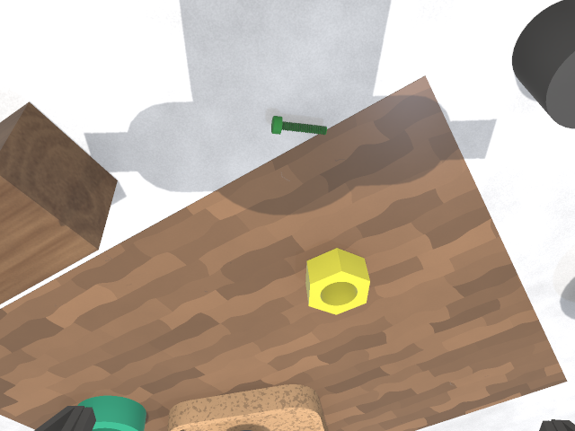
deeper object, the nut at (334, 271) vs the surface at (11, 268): nut at (334, 271)
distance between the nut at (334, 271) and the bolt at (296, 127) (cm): 9
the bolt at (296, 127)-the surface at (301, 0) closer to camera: surface at (301, 0)
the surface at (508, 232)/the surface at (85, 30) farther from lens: surface at (508, 232)
